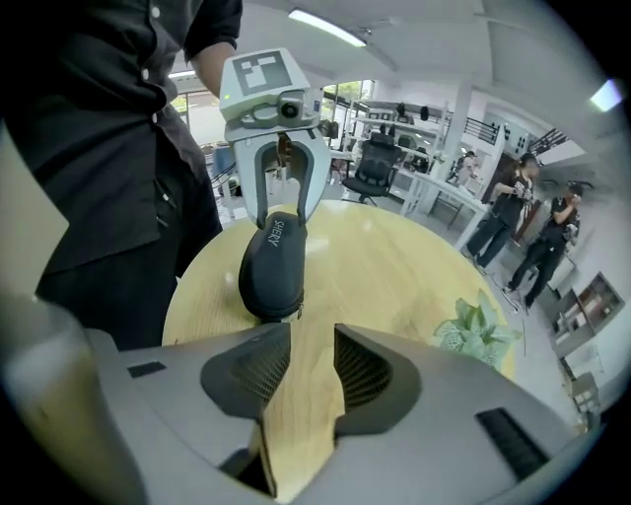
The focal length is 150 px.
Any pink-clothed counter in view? No.
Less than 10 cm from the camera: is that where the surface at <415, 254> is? No.
